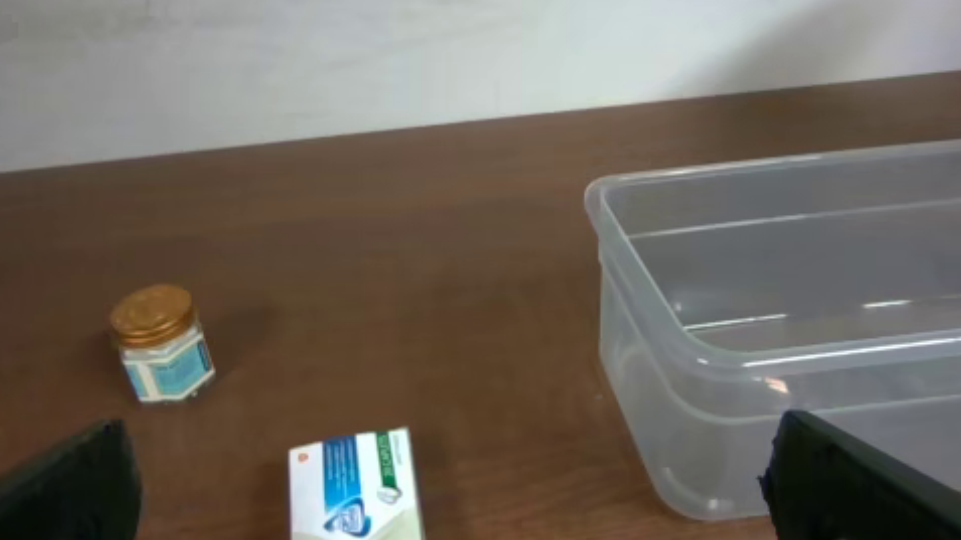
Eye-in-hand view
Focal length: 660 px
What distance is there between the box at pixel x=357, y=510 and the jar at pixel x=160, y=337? Roughly 5.4 inches
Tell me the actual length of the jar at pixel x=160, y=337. Roughly 2.4 inches
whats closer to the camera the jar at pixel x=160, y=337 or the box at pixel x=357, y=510 The box
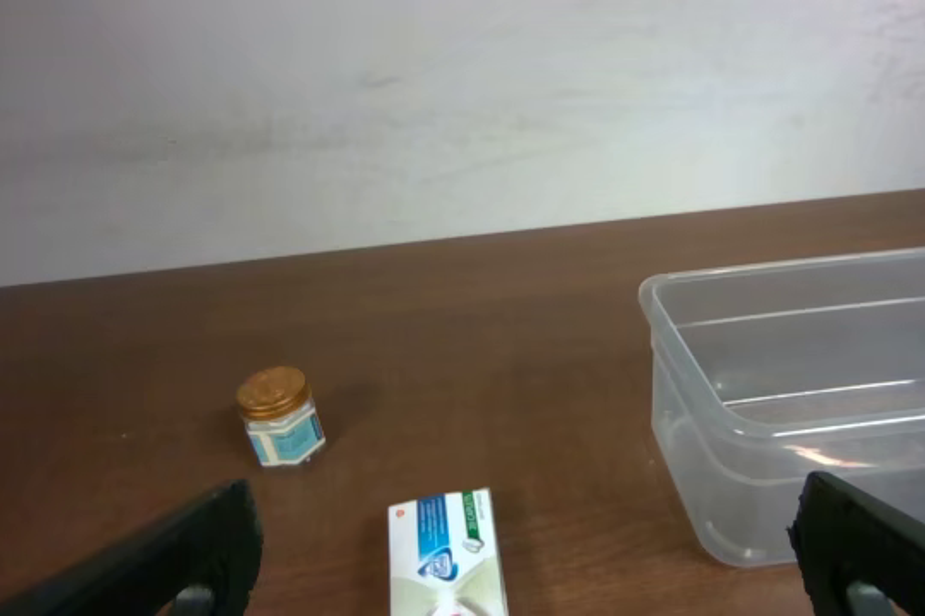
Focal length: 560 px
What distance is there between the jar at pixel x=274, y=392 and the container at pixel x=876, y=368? Roughly 14.5 inches
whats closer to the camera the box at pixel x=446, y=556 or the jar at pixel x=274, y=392 The box
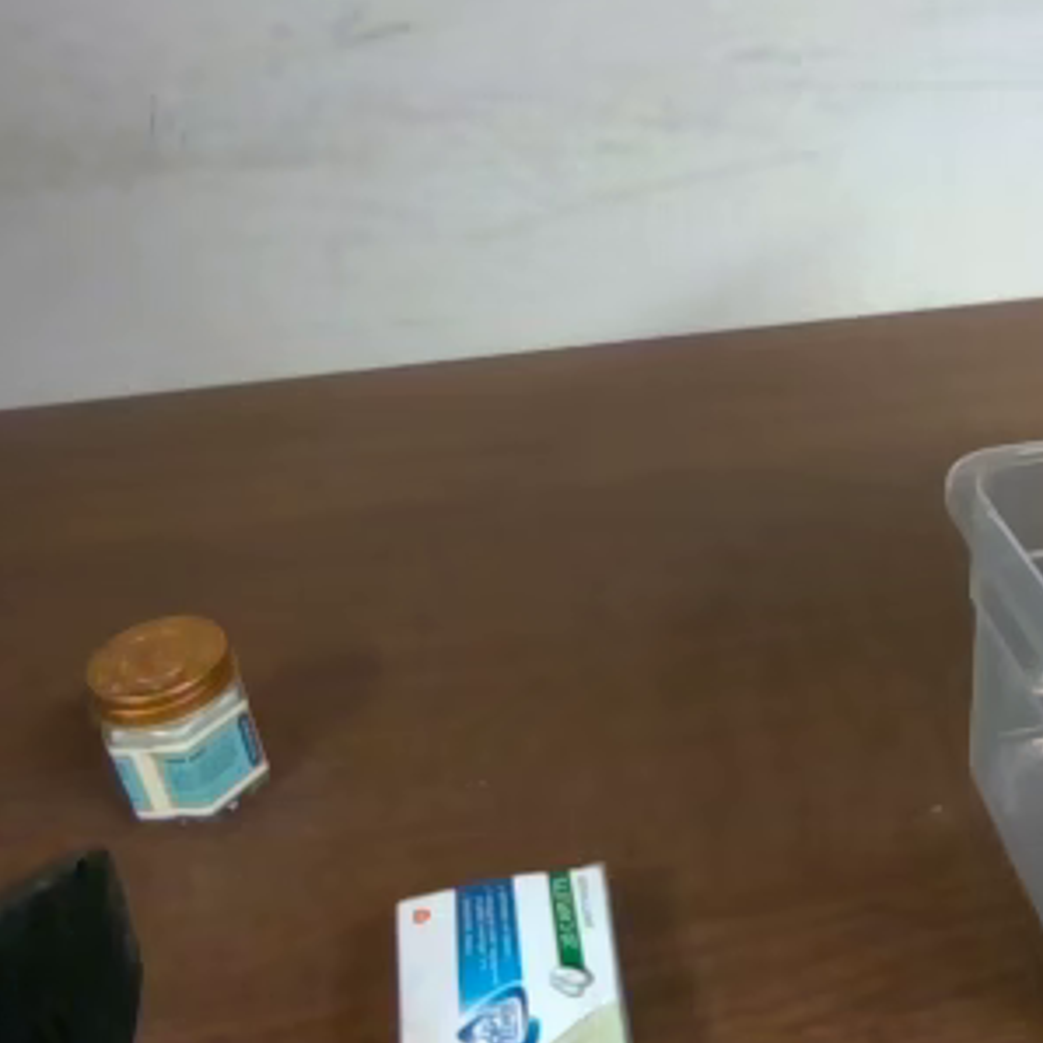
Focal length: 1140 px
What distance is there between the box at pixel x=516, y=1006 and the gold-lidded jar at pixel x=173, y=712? Roughly 5.3 inches
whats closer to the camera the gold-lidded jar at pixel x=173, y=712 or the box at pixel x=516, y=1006 The box
